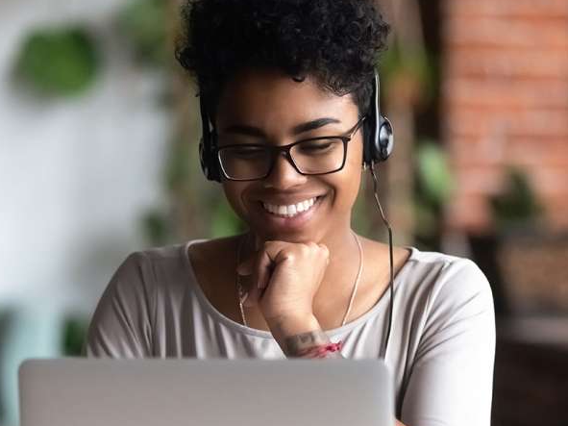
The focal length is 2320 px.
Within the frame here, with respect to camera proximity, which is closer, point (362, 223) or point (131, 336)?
point (131, 336)

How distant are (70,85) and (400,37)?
1.40 metres

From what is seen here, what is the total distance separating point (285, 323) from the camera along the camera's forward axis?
226cm

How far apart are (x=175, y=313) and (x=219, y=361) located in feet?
2.46

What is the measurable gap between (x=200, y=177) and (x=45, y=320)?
1182mm

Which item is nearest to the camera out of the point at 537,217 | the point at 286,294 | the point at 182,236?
the point at 286,294

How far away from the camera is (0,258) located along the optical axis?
8.95 m

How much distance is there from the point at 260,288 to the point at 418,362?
18 centimetres

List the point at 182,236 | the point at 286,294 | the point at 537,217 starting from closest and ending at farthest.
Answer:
the point at 286,294 → the point at 537,217 → the point at 182,236

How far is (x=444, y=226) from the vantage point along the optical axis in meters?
8.10

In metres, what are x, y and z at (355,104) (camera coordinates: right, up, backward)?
(0.07, 0.11, -2.42)

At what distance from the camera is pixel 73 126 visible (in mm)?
9058

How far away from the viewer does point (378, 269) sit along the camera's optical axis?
2.52 meters

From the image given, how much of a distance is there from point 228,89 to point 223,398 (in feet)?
2.10

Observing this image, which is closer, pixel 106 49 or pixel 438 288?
pixel 438 288

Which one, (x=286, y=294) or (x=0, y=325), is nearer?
(x=286, y=294)

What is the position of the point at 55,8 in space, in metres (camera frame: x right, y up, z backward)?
(-0.89, 0.80, -9.03)

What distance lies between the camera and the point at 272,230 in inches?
95.4

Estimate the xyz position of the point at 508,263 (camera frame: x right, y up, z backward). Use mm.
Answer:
(728, -165, -7490)

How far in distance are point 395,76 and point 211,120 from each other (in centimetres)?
543

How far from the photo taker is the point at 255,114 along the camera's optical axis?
232cm

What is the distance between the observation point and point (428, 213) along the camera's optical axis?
8290 mm

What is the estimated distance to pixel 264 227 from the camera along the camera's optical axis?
2429 mm
